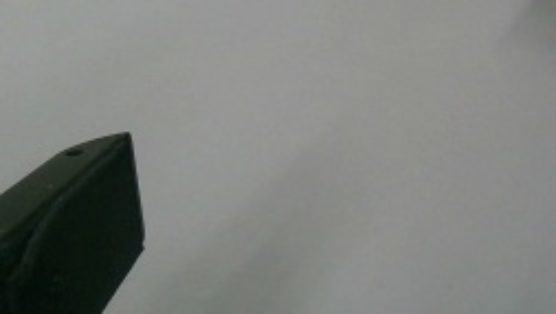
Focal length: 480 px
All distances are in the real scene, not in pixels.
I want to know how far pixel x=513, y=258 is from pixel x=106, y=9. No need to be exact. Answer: The actual distance between pixel x=513, y=258 and pixel x=106, y=9 is close to 8 inches.
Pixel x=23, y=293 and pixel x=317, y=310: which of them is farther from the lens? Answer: Ranking pixel x=23, y=293 and pixel x=317, y=310 by depth, the farther comes out as pixel x=317, y=310.
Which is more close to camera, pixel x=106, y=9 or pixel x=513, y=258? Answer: In the depth comparison of pixel x=106, y=9 and pixel x=513, y=258, the closer one is pixel x=513, y=258.
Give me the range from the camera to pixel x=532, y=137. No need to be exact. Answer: The estimated depth of pixel x=532, y=137 from the camera is 8 inches.
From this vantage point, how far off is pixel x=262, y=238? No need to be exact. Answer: Pixel x=262, y=238 has a depth from the camera of 7 inches.
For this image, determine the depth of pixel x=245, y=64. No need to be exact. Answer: Pixel x=245, y=64 appears at a camera distance of 8 inches.
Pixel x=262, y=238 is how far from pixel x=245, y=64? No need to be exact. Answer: The Euclidean distance from pixel x=245, y=64 to pixel x=262, y=238 measures 3 inches.
